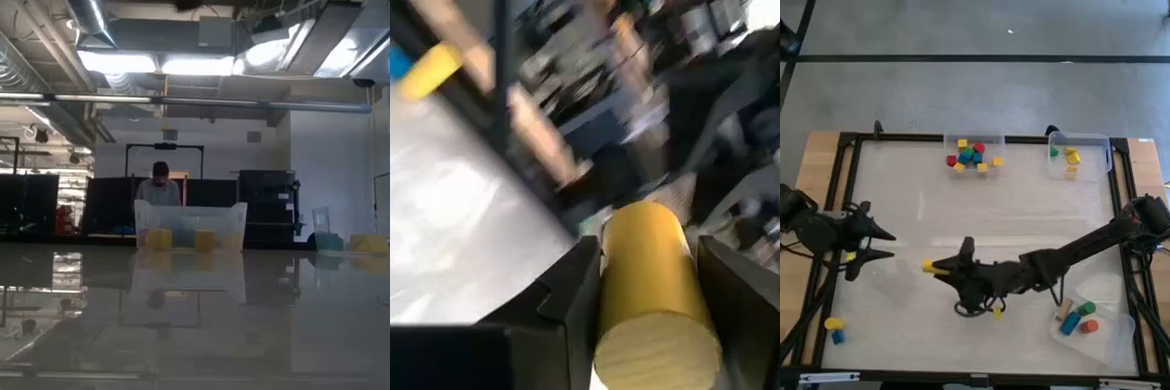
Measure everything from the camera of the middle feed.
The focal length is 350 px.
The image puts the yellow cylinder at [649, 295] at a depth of 3.3 inches.
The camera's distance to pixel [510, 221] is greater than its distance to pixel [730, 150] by 7.2 inches.
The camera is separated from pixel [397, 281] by 11.4 inches.
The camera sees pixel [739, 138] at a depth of 9.9 inches.
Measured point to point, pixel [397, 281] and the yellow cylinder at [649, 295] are 10.5 inches apart.
